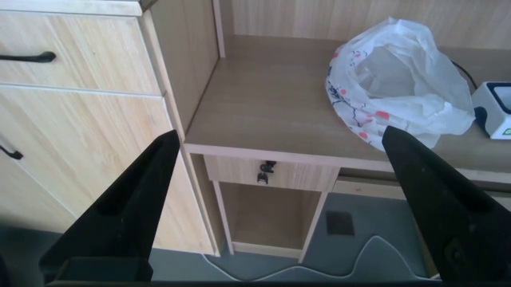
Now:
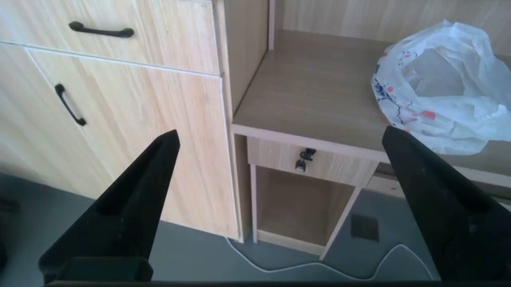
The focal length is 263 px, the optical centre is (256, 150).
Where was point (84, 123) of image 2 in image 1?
[20, 156]
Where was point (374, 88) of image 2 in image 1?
[329, 91]
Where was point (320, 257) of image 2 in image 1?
[299, 260]
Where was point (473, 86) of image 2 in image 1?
[423, 81]
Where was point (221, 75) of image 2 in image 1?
[163, 94]
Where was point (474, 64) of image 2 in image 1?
[421, 59]
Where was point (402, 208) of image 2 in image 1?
[373, 200]
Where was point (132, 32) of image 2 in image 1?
[53, 55]
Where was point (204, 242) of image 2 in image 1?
[179, 262]
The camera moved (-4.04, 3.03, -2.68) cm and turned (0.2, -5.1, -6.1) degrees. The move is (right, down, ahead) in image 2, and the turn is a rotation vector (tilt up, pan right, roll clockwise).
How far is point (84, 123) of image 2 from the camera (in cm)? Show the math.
Match in image 1: (20, 156)
Lens distortion: small
Without the rotation = (20, 156) rotated by (-0.2, 5.1, 6.1) degrees = (60, 134)
Shift in x = 60 - 84 = -24 px
Pixels from centre = 60 - 256 = -196 px
Depth = (focal length · move right - pixels from centre · move ahead) / shift = (263 · (-4.04) - (-196) · (-2.68)) / (-24) = (-1062.52 - 525.28) / (-24) = -1587.8 / (-24) = 66.2 cm
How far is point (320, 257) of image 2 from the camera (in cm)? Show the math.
Match in image 1: (299, 260)
Lens distortion: small
Without the rotation = (299, 260) rotated by (-0.2, 5.1, 6.1) degrees = (311, 268)
Shift in y = 268 - 257 = 11 px
Pixels from centre = 268 - 150 = 118 px
Depth = (focal length · move down - pixels from centre · move ahead) / shift = (263 · 3.03 - 118 · (-2.68)) / 11 = (796.89 - (-316.24)) / 11 = 1113.13 / 11 = 101.2 cm
